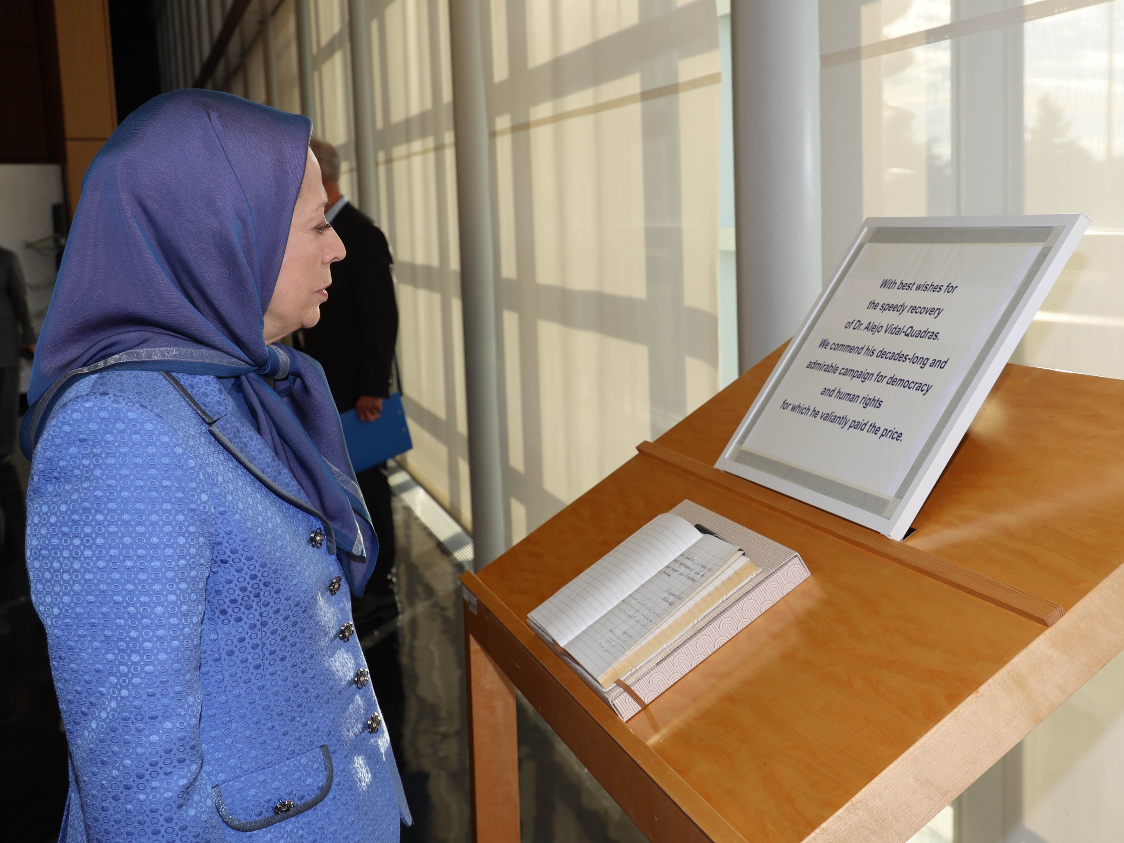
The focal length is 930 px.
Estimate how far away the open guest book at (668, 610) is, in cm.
104.8
